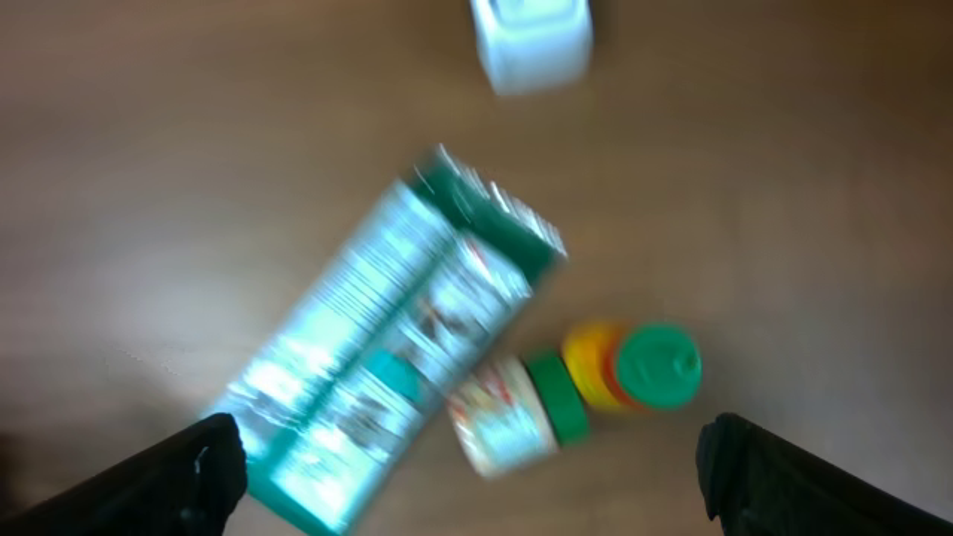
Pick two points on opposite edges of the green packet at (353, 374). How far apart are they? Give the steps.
True size ≈ 30.1 cm
Opposite edges: (257, 496), (499, 191)
Size in the image = √((499 - 257)² + (496 - 191)²) = 389 px
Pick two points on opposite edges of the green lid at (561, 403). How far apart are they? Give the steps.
True size ≈ 6.4 cm
Opposite edges: (540, 353), (577, 439)
Size in the image = √((577 - 540)² + (439 - 353)²) = 94 px
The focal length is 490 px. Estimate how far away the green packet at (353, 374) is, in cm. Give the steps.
Distance = focal length · true size / size in the image = 490 · 30.1 / 389 = 37.9 cm
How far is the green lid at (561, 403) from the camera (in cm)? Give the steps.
Distance = focal length · true size / size in the image = 490 · 6.4 / 94 = 33.4 cm
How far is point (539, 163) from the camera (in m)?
0.406
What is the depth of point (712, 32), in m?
0.421
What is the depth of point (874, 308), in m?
0.377
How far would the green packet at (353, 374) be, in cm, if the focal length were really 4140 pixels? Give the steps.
Distance = focal length · true size / size in the image = 4140 · 30.1 / 389 = 320.3 cm
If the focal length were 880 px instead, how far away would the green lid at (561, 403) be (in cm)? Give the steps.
Distance = focal length · true size / size in the image = 880 · 6.4 / 94 = 59.9 cm
